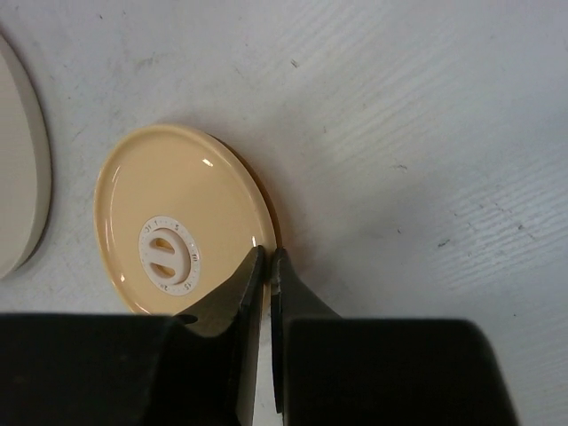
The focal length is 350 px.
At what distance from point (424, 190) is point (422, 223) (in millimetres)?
14

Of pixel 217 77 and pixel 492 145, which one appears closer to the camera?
pixel 492 145

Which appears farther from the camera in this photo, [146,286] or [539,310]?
[146,286]

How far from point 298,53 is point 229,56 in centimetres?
3.6

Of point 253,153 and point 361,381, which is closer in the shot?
point 361,381

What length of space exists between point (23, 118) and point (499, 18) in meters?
0.262

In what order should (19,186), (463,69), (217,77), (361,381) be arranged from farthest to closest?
(19,186)
(217,77)
(463,69)
(361,381)

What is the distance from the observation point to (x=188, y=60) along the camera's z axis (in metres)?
0.176

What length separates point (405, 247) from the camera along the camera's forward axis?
0.505 ft

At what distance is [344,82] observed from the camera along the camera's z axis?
0.493ft

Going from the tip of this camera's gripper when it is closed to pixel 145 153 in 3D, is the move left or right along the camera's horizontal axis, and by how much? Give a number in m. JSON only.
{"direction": "left", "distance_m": 0.062}

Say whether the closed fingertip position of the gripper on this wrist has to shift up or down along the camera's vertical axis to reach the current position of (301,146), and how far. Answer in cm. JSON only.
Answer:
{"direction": "up", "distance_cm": 5.0}

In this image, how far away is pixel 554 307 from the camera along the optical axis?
5.39 inches

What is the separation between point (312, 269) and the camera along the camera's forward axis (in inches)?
6.79

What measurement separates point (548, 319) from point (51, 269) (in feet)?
0.972

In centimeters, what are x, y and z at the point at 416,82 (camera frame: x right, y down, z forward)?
(5.4, -5.5, 14.0)

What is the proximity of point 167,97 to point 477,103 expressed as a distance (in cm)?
14.8

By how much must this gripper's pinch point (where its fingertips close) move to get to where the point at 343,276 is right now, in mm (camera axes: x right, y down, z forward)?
(35, 11, 18)

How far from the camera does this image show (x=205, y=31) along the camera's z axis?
0.170 meters

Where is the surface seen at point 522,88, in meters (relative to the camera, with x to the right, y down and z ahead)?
(0.088, -0.048, 0.127)

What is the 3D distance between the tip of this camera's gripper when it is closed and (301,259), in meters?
0.029

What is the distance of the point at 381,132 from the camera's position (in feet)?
0.488

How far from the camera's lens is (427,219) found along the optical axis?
0.149m

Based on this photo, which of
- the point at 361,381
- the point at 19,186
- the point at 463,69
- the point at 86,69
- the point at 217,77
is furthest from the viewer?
the point at 19,186

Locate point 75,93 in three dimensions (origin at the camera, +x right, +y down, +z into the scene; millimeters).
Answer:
(-126, -76, 209)

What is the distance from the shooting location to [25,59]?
218mm

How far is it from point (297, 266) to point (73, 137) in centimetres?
16.4
